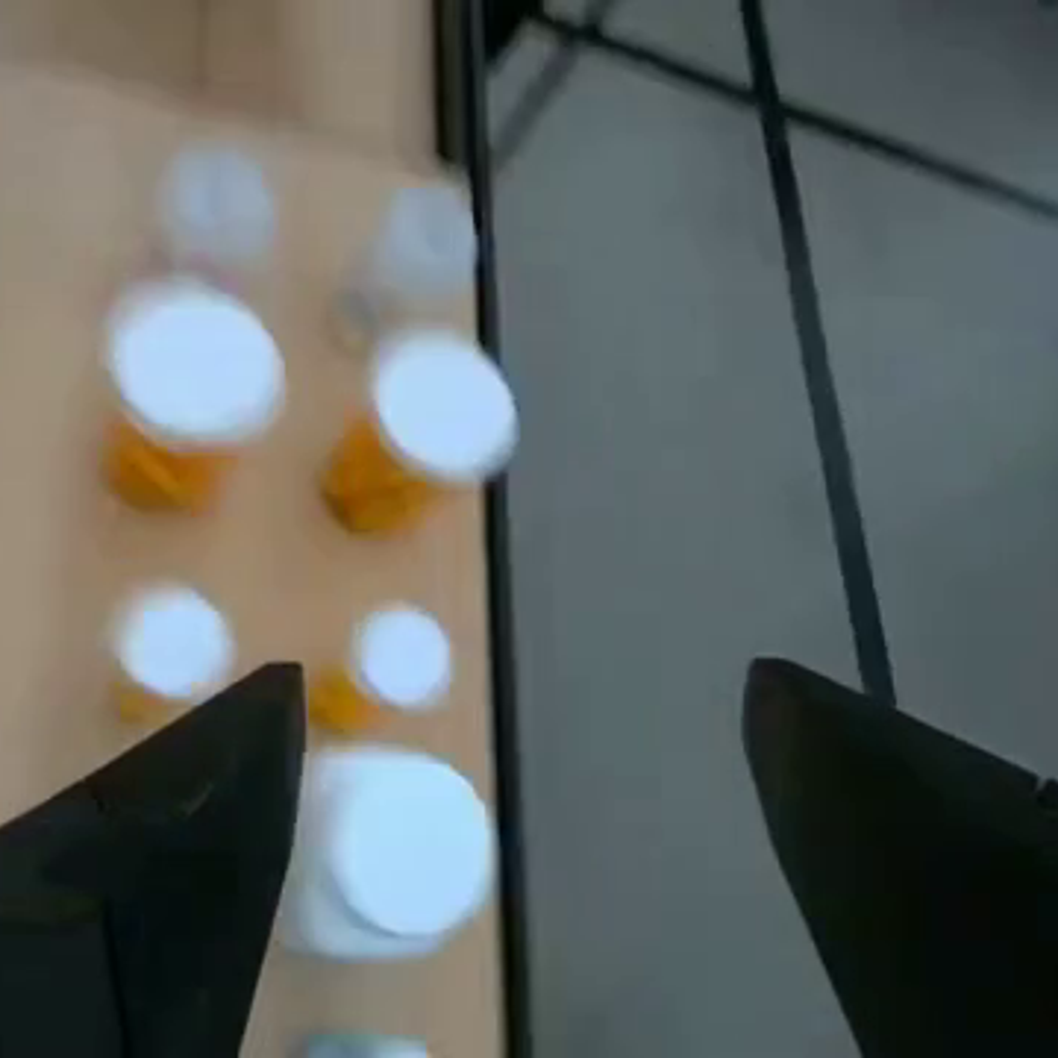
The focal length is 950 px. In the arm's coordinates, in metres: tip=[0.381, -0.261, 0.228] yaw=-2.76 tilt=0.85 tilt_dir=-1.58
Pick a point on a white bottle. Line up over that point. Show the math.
White bottle: pixel (389, 865)
Where the gripper would land: (204, 843)
Error right in the picture ≈ 0.026 m
Error up in the picture ≈ -0.010 m
Picture right, in the arm's axes = (cos(yaw), sin(yaw)) = (cos(-2.76), sin(-2.76)) = (-0.928, -0.372)
Picture up, in the arm's axes = (-sin(yaw), cos(yaw)) = (0.372, -0.928)
Move = error right × picture right + error up × picture up = 0.026 × (-0.928, -0.372) + (-0.010) × (0.372, -0.928) = (-0.028, 0.000) m
Goal = tip + move = (0.381, -0.261) + (-0.028, 0.000) = (0.353, -0.261) m
Distance to move = √((-0.028)² + 0.000²) = 0.028 m
Already lined up (within 0.02 m)? 0.028 ≥ 0.02, so no
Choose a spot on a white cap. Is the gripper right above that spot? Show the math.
White cap: pixel (195, 362)
Where the gripper would land: (204, 843)
Error right in the picture ≈ -0.026 m
Error up in the picture ≈ 0.113 m
Picture right, in the arm's axes = (cos(yaw), sin(yaw)) = (cos(-2.76), sin(-2.76)) = (-0.928, -0.372)
Picture up, in the arm's axes = (-sin(yaw), cos(yaw)) = (0.372, -0.928)
Move = error right × picture right + error up × picture up = -0.026 × (-0.928, -0.372) + 0.113 × (0.372, -0.928) = (0.066, -0.095) m
Goal = tip + move = (0.381, -0.261) + (0.066, -0.095) = (0.447, -0.356) m
Distance to move = √(0.066² + (-0.095)²) = 0.116 m
Lined up (within 0.02 m)? 0.116 ≥ 0.02, so no
